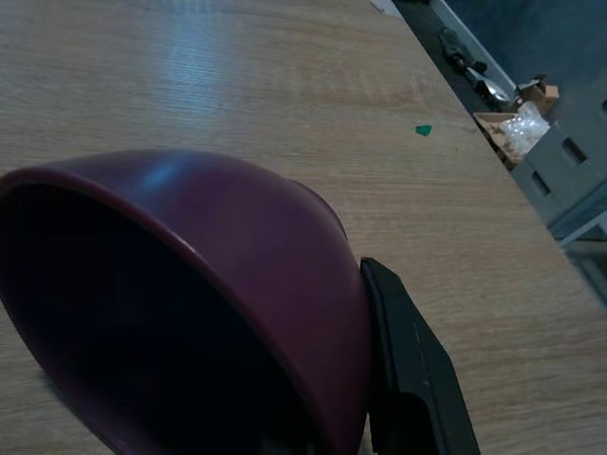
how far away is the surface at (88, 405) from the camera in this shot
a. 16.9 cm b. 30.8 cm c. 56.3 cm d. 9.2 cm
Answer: d
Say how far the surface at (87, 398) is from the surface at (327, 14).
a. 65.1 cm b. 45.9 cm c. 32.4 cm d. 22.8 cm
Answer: c
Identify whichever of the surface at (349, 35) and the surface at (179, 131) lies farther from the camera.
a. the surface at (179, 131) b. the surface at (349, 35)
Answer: b
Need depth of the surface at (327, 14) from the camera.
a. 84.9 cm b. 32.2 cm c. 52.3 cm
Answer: b
